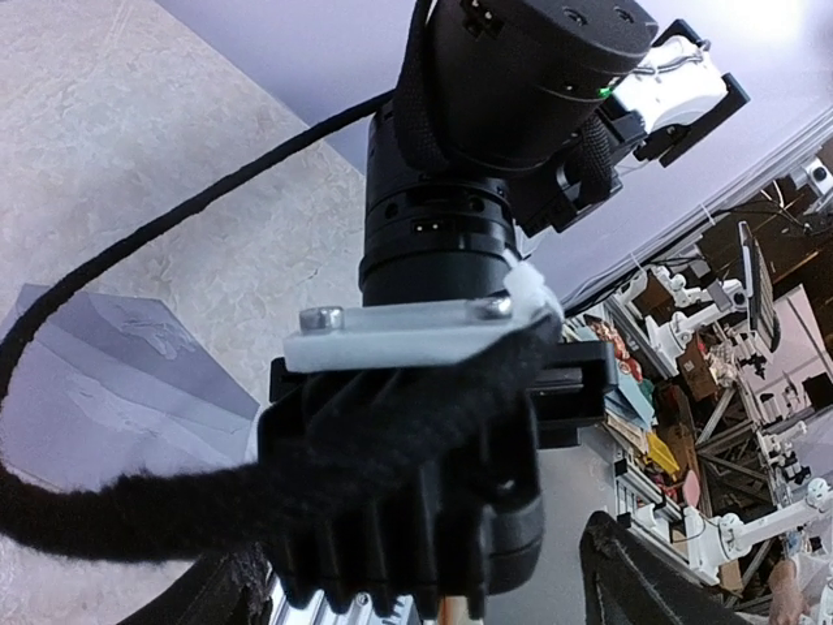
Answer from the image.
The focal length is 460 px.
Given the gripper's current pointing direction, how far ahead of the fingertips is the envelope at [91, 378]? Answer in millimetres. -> Close to 167 millimetres.
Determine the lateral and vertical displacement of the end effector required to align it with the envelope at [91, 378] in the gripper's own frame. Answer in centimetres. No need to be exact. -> It's 24 centimetres left and 8 centimetres down in the gripper's frame.
